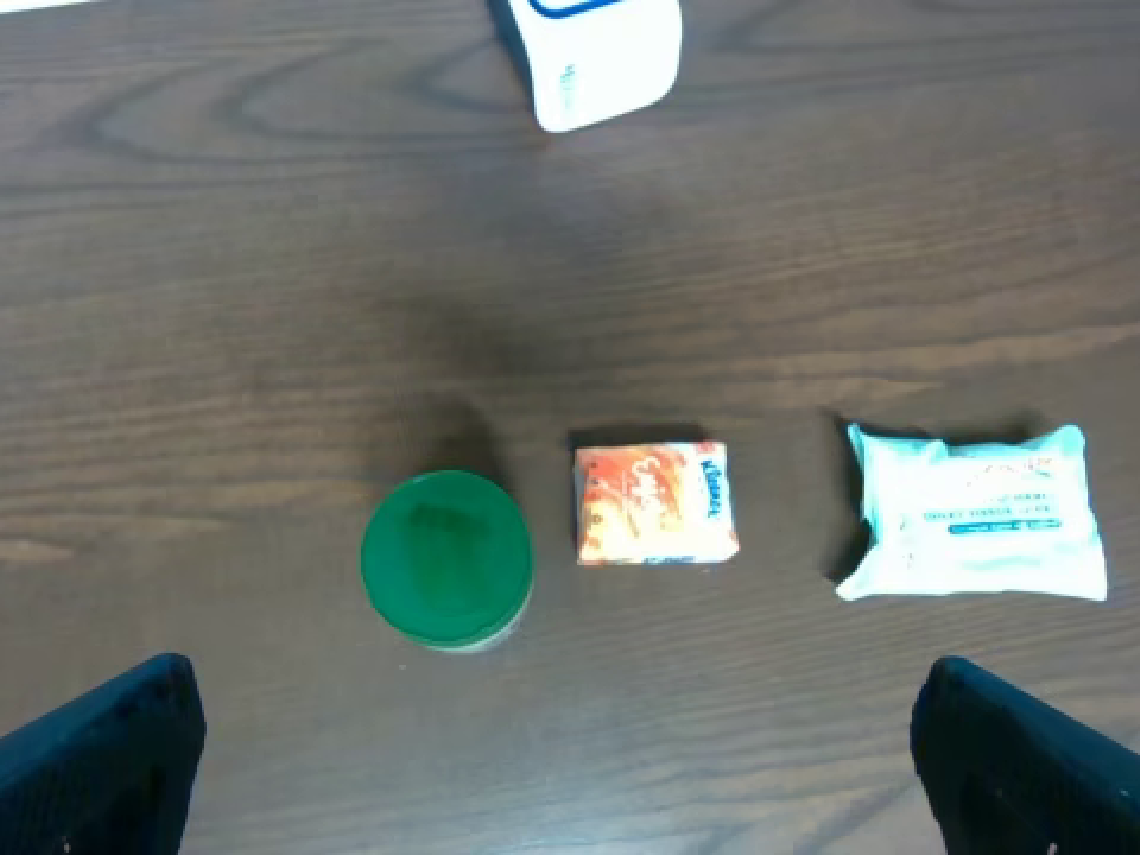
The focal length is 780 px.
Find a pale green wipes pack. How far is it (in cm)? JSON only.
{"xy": [977, 509], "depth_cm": 36.0}
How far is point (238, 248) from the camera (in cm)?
42.0
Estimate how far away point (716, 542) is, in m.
0.351
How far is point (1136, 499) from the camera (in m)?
0.390
